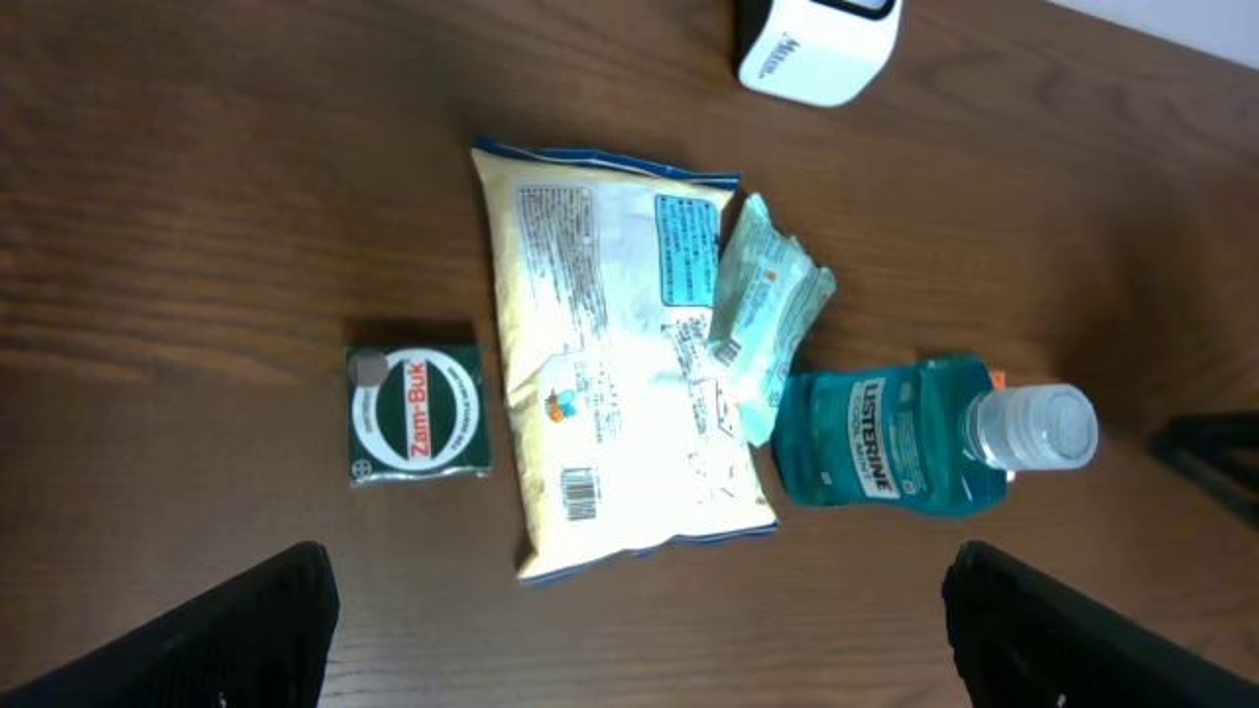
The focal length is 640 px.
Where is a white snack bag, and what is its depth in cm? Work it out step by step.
Location: (626, 431)
Opposite edges: (603, 154), (647, 547)
Apparent size = √((647 - 603)² + (547 - 154)²) = 395 px
Physical size ≈ 19.4 cm
Distance from the camera = focal length · physical size / apparent size = 640 · 19.4 / 395 = 31.4 cm
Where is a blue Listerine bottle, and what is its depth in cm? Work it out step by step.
Location: (901, 435)
Opposite edges: (935, 358), (935, 514)
Apparent size = 514 - 358 = 156 px
Physical size ≈ 6.9 cm
Distance from the camera = focal length · physical size / apparent size = 640 · 6.9 / 156 = 28.3 cm
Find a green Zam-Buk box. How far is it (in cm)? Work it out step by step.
Location: (418, 394)
Opposite edges: (350, 417), (483, 413)
Apparent size = √((483 - 350)² + (417 - 413)²) = 133 px
Physical size ≈ 5.8 cm
Distance from the camera = focal length · physical size / apparent size = 640 · 5.8 / 133 = 27.9 cm
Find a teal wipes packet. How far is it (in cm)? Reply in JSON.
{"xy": [776, 288], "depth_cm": 36.0}
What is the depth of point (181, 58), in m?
0.30
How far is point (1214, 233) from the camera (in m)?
0.58
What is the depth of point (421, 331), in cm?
32.2
